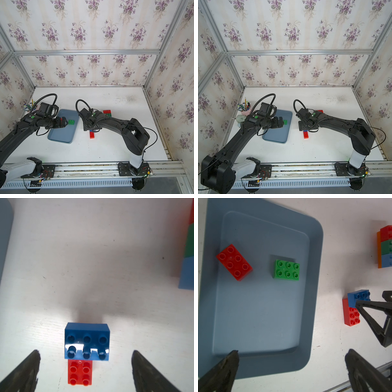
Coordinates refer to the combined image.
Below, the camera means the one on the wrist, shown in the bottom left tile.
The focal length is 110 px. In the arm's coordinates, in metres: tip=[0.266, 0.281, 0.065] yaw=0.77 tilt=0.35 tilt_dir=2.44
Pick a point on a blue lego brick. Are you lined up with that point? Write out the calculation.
Blue lego brick: at (86, 342)
Going straight down, the gripper lands at: (84, 344)
Offset right in the picture: about 0.003 m
Offset up in the picture: about 0.003 m
Picture right, in the arm's axes = (cos(yaw), sin(yaw)) = (cos(0.77), sin(0.77)) = (0.718, 0.696)
Picture up, in the arm's axes = (-sin(yaw), cos(yaw)) = (-0.696, 0.718)
Move = offset right * picture right + offset up * picture up = 0.003 * (0.718, 0.696) + 0.003 * (-0.696, 0.718) = (0.000, 0.004) m
Target = tip + move = (0.266, 0.281) + (0.000, 0.004) = (0.266, 0.285) m
Length of the move = sqrt(0.000^2 + 0.004^2) = 0.004 m
Lined up (within 0.02 m)? 0.004 < 0.02, so yes
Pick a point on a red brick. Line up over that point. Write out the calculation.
Red brick: at (79, 372)
Going straight down, the gripper lands at: (84, 344)
Offset right in the picture: about -0.006 m
Offset up in the picture: about -0.048 m
Picture right, in the arm's axes = (cos(yaw), sin(yaw)) = (cos(0.77), sin(0.77)) = (0.718, 0.696)
Picture up, in the arm's axes = (-sin(yaw), cos(yaw)) = (-0.696, 0.718)
Move = offset right * picture right + offset up * picture up = -0.006 * (0.718, 0.696) + (-0.048) * (-0.696, 0.718) = (0.029, -0.039) m
Target = tip + move = (0.266, 0.281) + (0.029, -0.039) = (0.295, 0.242) m
Length of the move = sqrt(0.029^2 + (-0.039)^2) = 0.049 m
Already lined up (within 0.02 m)? 0.049 >= 0.02, so no
